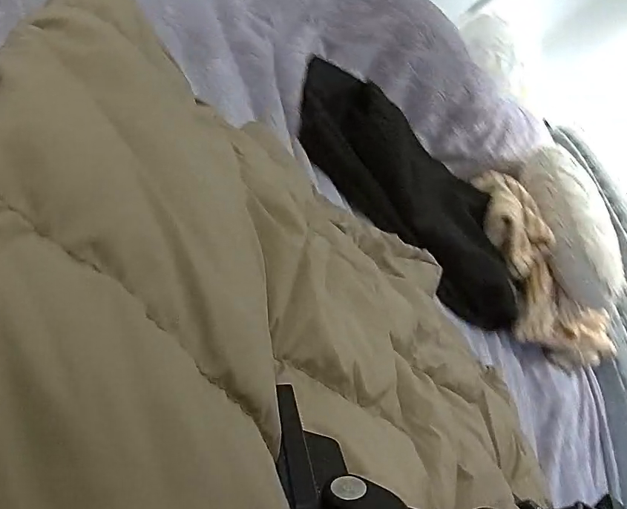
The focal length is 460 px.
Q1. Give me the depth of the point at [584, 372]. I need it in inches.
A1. 37.3 inches

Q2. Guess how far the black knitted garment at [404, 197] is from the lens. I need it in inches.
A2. 23.6 inches

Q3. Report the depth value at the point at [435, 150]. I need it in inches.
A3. 37.5 inches

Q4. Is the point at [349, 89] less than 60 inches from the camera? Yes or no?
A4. yes

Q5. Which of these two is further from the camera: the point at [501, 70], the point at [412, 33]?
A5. the point at [501, 70]

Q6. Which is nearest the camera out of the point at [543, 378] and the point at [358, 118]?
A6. the point at [358, 118]

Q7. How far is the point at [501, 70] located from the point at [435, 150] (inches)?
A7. 50.5 inches

